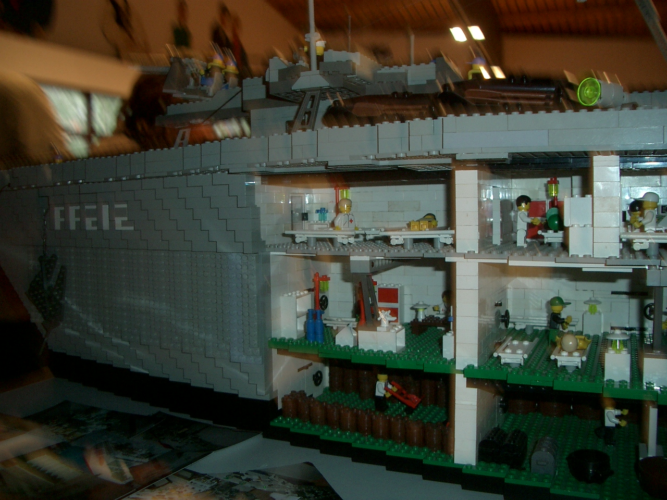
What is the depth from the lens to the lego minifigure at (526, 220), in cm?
54.0
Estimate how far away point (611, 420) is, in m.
0.507
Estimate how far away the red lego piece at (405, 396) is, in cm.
59.8
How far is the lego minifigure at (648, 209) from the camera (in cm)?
46.2
